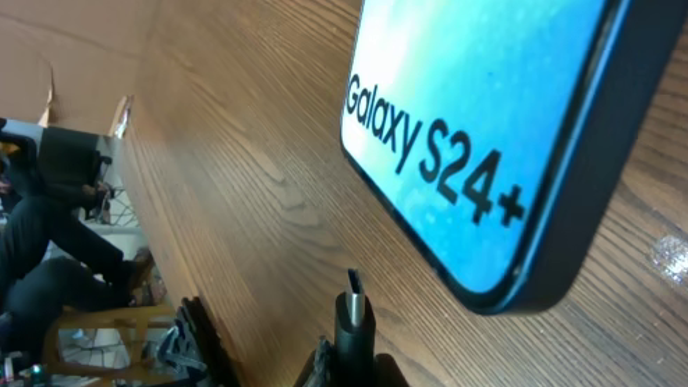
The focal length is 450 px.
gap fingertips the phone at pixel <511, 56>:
7.0 cm
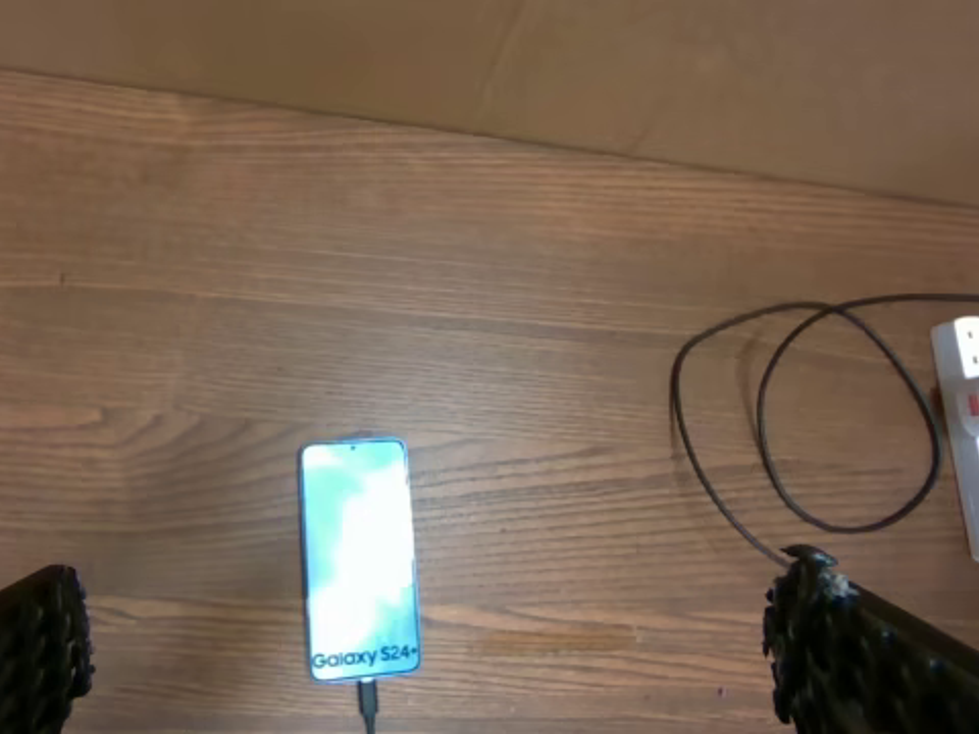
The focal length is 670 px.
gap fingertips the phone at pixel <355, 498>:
37.7 cm
